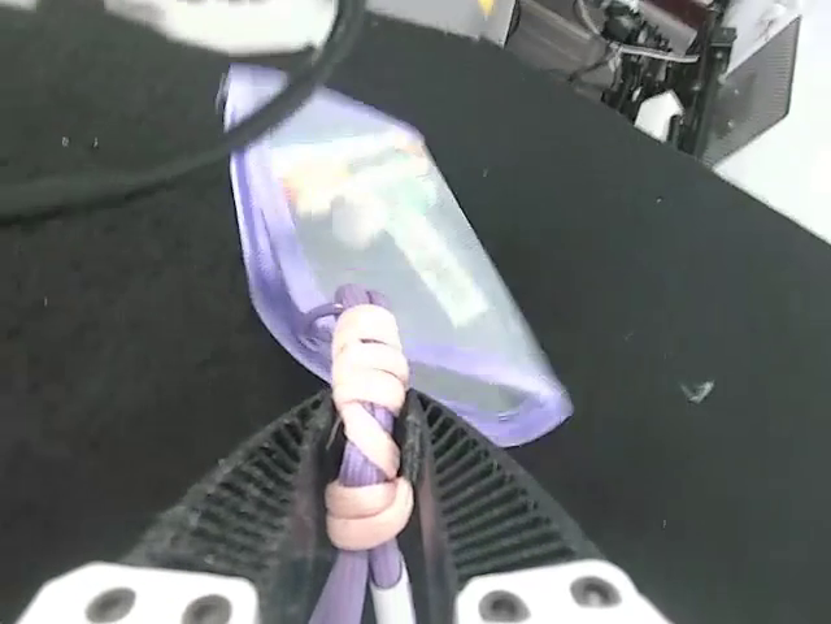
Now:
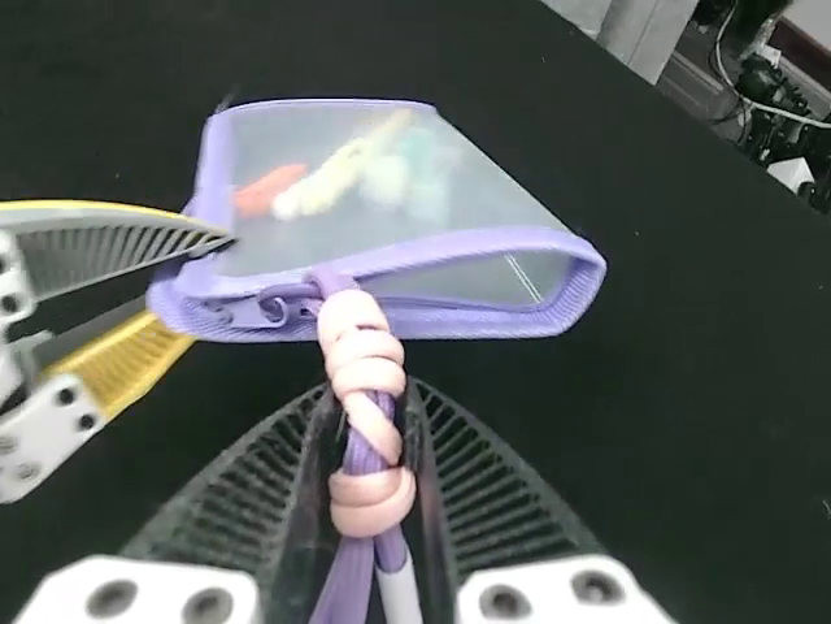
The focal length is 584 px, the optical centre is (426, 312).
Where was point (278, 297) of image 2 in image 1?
moved
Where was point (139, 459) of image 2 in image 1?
[20, 467]
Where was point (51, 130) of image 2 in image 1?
out of view
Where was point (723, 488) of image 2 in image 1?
[594, 387]
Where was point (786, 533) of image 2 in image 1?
[655, 417]
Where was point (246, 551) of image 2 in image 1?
on the gripper
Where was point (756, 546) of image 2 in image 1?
[629, 433]
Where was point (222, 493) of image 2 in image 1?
on the gripper
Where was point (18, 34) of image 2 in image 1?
out of view
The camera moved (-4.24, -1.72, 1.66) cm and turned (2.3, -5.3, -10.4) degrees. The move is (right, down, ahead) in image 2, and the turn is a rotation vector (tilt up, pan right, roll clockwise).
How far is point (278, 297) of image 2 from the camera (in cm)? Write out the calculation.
Match in image 1: it moved, so can't triangulate
Estimated depth ≈ 17.9 cm
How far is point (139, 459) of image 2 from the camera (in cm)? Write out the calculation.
Match in image 1: (20, 467)
Lens distortion: small
Corrected for the turn = (20, 467) rotated by (-2.3, 5.3, 10.4) degrees = (71, 415)
Disparity in x = 71 − 139 = -68 px
Pixels from centre = 71 − 426 = -355 px
Depth = (focal length × move right − pixels from centre × move ahead) ÷ disparity = (584 × (-4.24) − (-355) × 1.66) ÷ (-68) = (-2476.16 − (-589.3)) ÷ (-68) = -1886.86 ÷ (-68) = 27.7 cm
